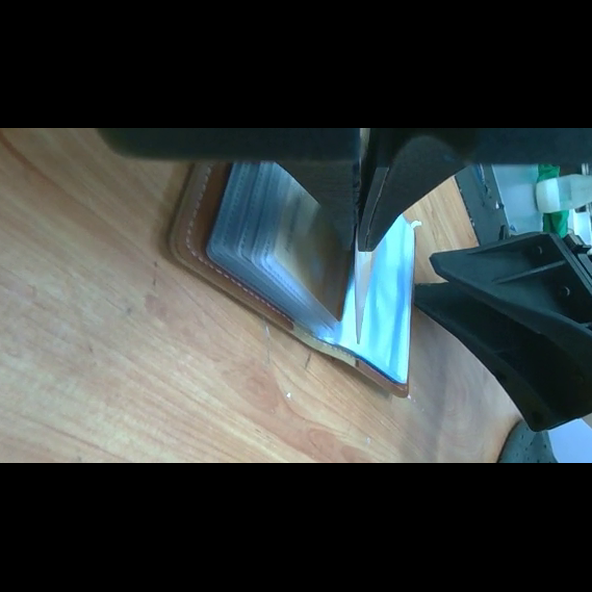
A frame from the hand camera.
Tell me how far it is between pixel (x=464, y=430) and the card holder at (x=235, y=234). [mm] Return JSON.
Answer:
{"answer_mm": 290}
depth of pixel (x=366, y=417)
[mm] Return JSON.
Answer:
{"answer_mm": 212}
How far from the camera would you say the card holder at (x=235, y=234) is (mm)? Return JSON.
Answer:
{"answer_mm": 132}
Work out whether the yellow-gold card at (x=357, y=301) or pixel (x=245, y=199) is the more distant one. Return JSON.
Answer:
{"answer": "yellow-gold card at (x=357, y=301)"}
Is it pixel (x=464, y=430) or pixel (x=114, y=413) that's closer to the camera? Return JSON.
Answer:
{"answer": "pixel (x=114, y=413)"}
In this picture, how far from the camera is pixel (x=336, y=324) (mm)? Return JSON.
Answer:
{"answer_mm": 168}
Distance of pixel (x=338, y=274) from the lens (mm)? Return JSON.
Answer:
{"answer_mm": 168}
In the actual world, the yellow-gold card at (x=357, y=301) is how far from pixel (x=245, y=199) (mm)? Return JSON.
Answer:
{"answer_mm": 69}
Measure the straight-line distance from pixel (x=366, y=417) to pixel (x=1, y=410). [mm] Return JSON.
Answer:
{"answer_mm": 155}
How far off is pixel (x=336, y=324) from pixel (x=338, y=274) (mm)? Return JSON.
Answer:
{"answer_mm": 19}
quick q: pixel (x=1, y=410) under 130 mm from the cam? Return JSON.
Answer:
{"answer": true}
